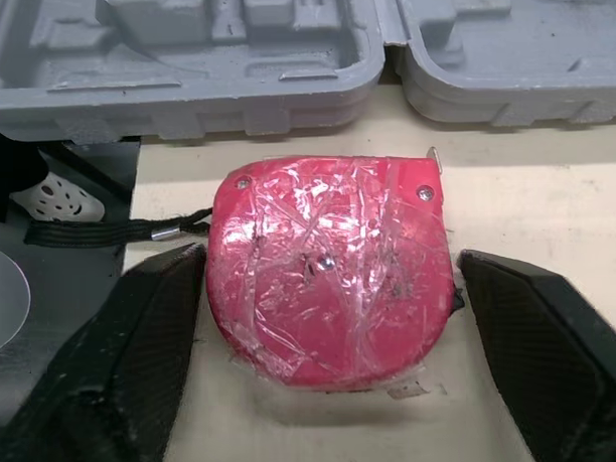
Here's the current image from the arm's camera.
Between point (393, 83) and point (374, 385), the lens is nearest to point (374, 385).
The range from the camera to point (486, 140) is 12.0 cm.
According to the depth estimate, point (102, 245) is 10.8 cm from the camera.
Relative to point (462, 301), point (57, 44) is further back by 2.2 cm.
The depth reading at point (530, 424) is 7.3 cm.
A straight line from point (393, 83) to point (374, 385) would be 9.4 cm long.
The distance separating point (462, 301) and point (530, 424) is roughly 3.3 cm.
